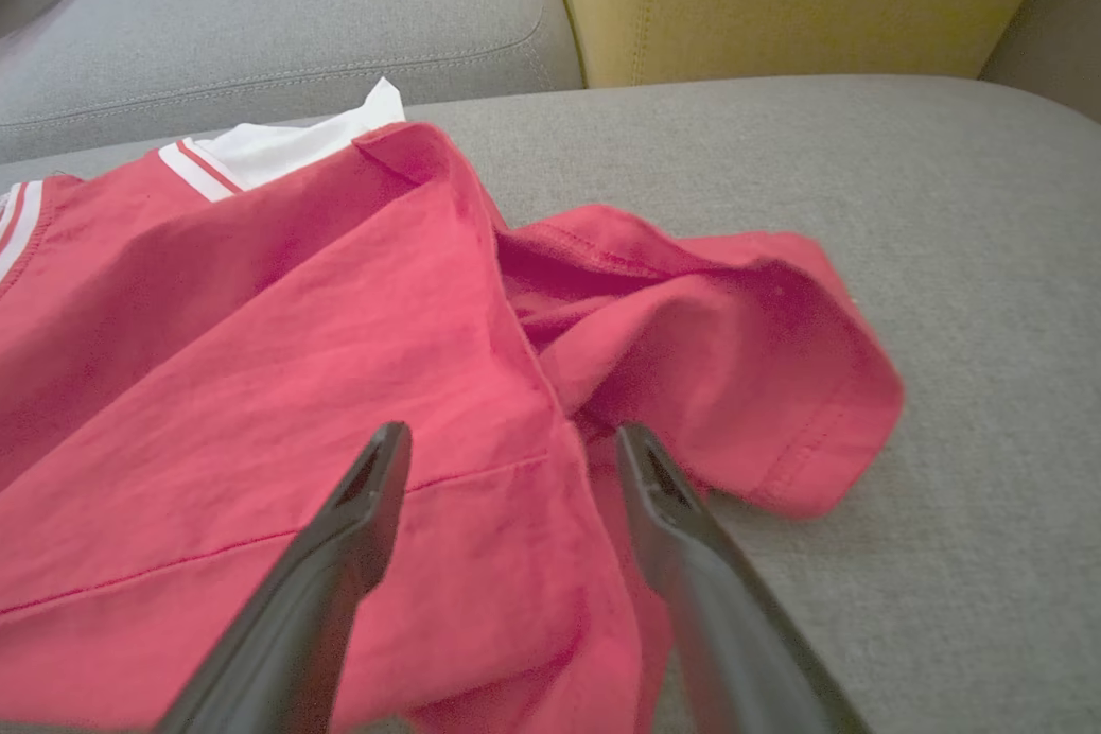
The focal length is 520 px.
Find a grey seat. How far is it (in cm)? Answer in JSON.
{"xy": [239, 46], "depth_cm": 42.8}
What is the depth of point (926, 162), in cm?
23.5
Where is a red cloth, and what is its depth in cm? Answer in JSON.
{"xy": [126, 430], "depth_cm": 13.3}
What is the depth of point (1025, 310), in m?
0.178
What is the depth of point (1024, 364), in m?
0.165
